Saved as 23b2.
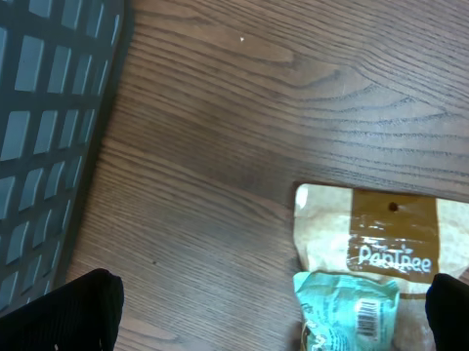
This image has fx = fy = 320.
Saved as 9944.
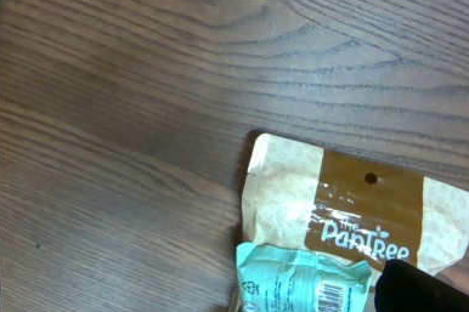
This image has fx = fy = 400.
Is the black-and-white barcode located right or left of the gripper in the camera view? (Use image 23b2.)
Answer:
right
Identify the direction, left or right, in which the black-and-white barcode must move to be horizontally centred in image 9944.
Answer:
left
